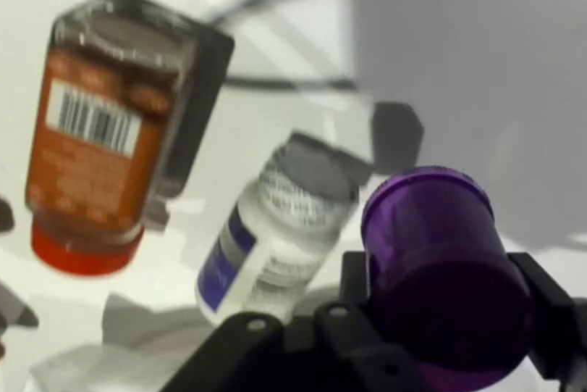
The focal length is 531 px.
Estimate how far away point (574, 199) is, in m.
0.251
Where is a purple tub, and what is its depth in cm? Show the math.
Location: (433, 223)
Edge pixels: (392, 178), (486, 387)
Apparent size = sqrt((486 - 392)^2 + (387 - 178)^2) = 229 px
Real size ≈ 6.9 cm
Distance from the camera = focal length * real size / apparent size = 531 * 6.9 / 229 = 16.0 cm
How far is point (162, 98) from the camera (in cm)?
17.5
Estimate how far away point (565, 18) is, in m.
0.200
